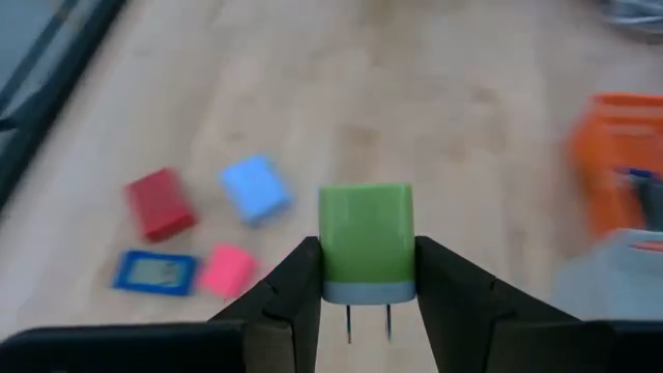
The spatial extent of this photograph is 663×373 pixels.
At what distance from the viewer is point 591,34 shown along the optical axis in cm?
42.3

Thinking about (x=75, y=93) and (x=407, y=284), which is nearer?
(x=407, y=284)

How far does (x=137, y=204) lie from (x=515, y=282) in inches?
13.67

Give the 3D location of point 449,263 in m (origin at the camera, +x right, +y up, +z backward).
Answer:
(0.028, -0.018, -0.083)

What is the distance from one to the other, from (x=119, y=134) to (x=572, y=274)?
0.470 m

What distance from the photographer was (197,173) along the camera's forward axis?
13.37 inches

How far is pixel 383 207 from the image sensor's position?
9.5cm

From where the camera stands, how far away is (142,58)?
39.7cm

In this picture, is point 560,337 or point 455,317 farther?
point 455,317

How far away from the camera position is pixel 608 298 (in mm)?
294

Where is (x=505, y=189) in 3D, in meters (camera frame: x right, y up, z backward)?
(0.173, 0.001, -0.338)

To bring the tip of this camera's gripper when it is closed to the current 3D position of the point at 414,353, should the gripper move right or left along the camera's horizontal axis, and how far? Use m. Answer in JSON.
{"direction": "right", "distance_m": 0.057}

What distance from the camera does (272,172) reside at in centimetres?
31.3

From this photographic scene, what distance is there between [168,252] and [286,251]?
0.109m

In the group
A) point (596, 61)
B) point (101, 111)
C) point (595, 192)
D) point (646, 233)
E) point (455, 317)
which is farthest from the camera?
point (596, 61)

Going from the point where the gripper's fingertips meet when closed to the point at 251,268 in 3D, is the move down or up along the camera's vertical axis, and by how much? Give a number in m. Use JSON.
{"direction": "down", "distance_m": 0.047}

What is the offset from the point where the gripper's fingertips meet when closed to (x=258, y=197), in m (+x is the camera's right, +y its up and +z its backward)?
(-0.079, 0.013, -0.194)

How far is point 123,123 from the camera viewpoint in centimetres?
36.1

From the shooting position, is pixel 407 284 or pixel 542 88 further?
pixel 542 88

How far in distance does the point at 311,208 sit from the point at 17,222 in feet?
0.921

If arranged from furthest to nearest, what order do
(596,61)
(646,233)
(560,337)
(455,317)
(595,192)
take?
(596,61), (595,192), (646,233), (455,317), (560,337)

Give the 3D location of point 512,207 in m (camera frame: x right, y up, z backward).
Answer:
(0.176, -0.017, -0.330)

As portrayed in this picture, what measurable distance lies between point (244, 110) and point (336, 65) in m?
0.120

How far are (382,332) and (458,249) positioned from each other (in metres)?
0.103

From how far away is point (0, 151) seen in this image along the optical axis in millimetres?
330

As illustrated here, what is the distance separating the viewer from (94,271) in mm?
300

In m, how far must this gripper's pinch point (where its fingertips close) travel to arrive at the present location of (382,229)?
0.017
